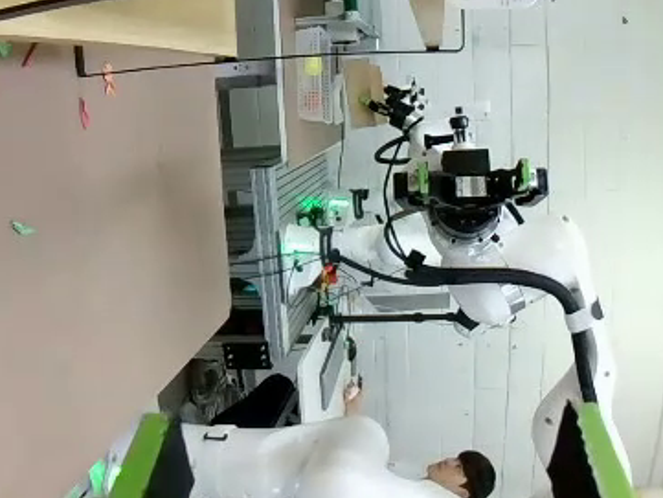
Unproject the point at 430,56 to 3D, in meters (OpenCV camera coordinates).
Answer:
(0.542, -1.042, 3.489)

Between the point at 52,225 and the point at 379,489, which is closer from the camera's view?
the point at 52,225

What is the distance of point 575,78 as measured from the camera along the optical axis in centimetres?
335.0

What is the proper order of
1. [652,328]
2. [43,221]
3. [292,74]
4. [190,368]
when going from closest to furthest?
[43,221] < [292,74] < [190,368] < [652,328]

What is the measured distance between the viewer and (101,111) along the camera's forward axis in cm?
64.4

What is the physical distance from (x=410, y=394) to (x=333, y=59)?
2.31m

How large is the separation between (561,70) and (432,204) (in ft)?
9.90

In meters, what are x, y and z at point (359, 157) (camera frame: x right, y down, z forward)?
(0.143, -0.472, 3.409)

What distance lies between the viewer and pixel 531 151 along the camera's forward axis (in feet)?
11.48

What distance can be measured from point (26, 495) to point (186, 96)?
1.848 ft

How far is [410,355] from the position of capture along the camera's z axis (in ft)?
13.06

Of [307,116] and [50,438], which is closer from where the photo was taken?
[50,438]

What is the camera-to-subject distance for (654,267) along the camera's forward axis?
349.2 cm

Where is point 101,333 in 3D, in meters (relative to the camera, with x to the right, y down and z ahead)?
(-0.232, 0.086, 0.645)

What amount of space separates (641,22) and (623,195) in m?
0.95

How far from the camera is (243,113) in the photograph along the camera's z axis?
3.74 metres

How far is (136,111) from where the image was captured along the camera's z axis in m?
0.72

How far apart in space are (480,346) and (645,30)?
6.700ft

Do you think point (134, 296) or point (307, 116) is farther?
point (307, 116)

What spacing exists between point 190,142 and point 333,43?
5.385ft

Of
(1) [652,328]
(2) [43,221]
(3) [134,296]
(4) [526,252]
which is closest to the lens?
(2) [43,221]

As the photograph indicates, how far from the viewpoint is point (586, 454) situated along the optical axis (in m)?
0.12

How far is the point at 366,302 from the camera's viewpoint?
284.9cm
